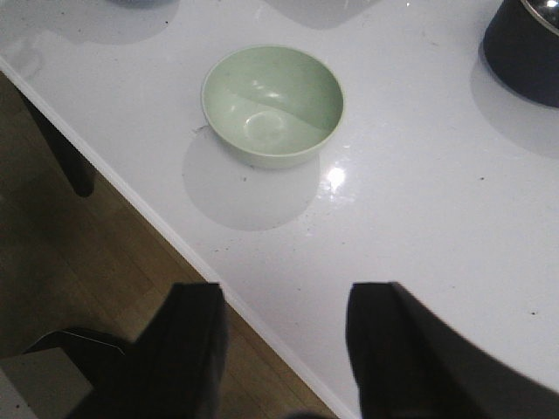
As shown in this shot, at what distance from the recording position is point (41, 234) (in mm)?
1169

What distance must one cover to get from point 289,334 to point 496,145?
0.306 m

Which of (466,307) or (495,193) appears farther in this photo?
(495,193)

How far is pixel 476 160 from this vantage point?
458 millimetres

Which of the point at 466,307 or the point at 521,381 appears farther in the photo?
the point at 466,307

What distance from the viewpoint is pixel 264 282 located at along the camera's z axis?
0.375 m

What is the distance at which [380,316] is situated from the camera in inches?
3.82

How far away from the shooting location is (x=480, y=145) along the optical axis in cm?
46.8

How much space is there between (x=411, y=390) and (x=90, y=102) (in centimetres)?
45.3

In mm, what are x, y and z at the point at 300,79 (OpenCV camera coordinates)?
(24, -122, 438)

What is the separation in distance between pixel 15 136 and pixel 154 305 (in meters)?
0.689

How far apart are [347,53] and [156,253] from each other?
0.835 metres

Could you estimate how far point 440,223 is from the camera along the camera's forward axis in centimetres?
41.8

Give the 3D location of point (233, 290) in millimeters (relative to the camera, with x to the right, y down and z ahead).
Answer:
(-37, 78, 369)

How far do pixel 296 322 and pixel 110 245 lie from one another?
934mm

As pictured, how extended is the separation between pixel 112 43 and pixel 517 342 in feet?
1.667

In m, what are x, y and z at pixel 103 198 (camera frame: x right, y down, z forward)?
(-0.493, -0.002, 1.232)

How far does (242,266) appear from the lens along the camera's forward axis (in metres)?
0.380

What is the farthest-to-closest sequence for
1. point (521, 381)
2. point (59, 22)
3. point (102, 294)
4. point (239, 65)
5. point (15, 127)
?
1. point (15, 127)
2. point (102, 294)
3. point (59, 22)
4. point (239, 65)
5. point (521, 381)

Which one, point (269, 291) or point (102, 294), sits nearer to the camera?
point (269, 291)

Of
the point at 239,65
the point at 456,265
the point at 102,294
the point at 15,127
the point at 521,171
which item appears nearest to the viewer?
the point at 456,265

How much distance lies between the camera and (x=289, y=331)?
1.171 feet

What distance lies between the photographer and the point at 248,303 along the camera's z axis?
365mm
